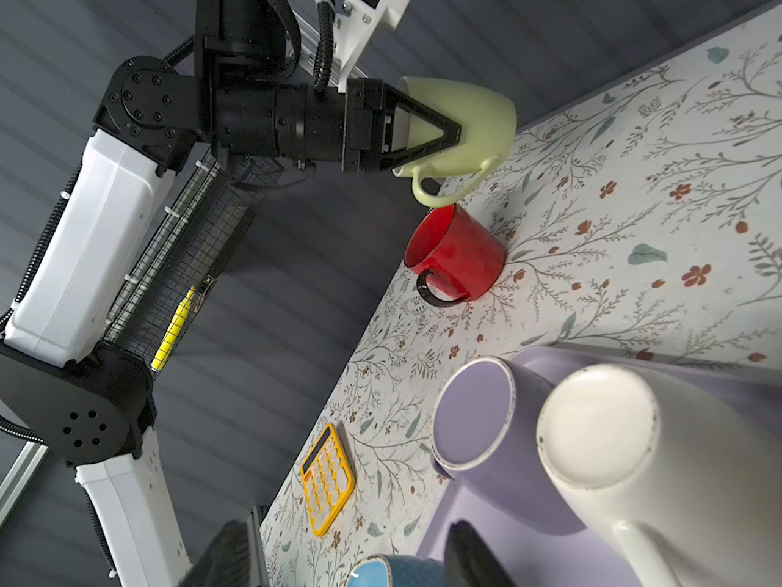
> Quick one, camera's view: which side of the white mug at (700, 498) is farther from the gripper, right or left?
Right.
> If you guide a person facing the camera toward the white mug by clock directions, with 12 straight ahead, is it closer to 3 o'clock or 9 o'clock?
9 o'clock.
